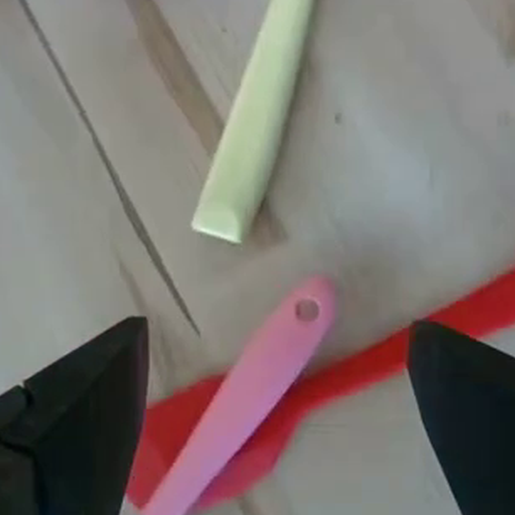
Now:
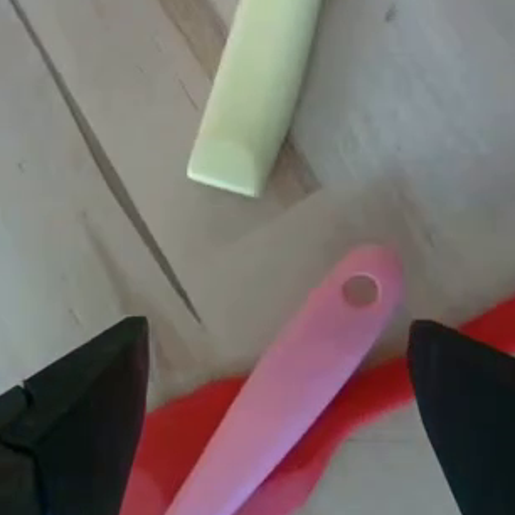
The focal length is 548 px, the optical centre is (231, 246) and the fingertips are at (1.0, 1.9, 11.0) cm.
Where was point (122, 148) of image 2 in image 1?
[146, 204]
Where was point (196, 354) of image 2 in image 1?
[192, 356]
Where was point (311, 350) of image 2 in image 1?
[271, 354]
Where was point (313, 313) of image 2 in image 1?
[274, 327]
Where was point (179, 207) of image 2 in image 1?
[185, 248]
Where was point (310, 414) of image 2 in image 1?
[269, 403]
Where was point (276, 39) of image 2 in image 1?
[257, 133]
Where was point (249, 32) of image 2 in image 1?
[240, 126]
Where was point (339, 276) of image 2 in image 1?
[293, 300]
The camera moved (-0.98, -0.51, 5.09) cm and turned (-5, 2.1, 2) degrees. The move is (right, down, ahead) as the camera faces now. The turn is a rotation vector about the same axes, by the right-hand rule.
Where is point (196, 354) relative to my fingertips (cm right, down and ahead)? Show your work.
Match in image 1: (192, 356)
Lens distortion: small
With the camera's turn undone = (192, 356) rotated by (5, -2.1, -2) degrees = (175, 309)
Parallax in y = 309 - 354 = -45 px
Pixels from centre = 309 - 246 = 63 px
Depth = (focal length * move down - pixels from centre * move ahead) / parallax = (548 * (-0.51) - 63 * 5.09) / (-45) = (-279.48 - 320.67) / (-45) = -600.15 / (-45) = 13.3 cm
Right of the camera = (x - centre x) * depth / focal length = (196 - 231) * 13.3 / 548 = -0.8 cm
Down from the camera = (y - centre y) * depth / focal length = (354 - 246) * 13.3 / 548 = 2.6 cm
From the fingertips = (right, down, depth) - fingertips = (-0.8, 2.6, 13.3) - (1.0, 1.9, 11.0) = (-1.8, 0.7, 2.3) cm
Is that point where the fingertips would close? no
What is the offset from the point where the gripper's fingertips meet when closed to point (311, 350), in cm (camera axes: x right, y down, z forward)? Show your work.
Match in image 1: (271, 354)
Lens distortion: small
With the camera's turn undone = (271, 354) rotated by (5, -2.1, -2) degrees = (253, 304)
Parallax in x = 253 - 311 = -58 px
Pixels from centre = 253 - 231 = 22 px
Depth = (focal length * move right - pixels from centre * move ahead) / parallax = (548 * (-0.98) - 22 * 5.09) / (-58) = (-537.04 - 111.98) / (-58) = -649.02 / (-58) = 11.2 cm
Right of the camera = (x - centre x) * depth / focal length = (311 - 231) * 11.2 / 548 = 1.6 cm
Down from the camera = (y - centre y) * depth / focal length = (350 - 246) * 11.2 / 548 = 2.1 cm
From the fingertips = (right, down, depth) - fingertips = (1.6, 2.1, 11.2) - (1.0, 1.9, 11.0) = (0.6, 0.2, 0.2) cm
Is that point where the fingertips would close? yes
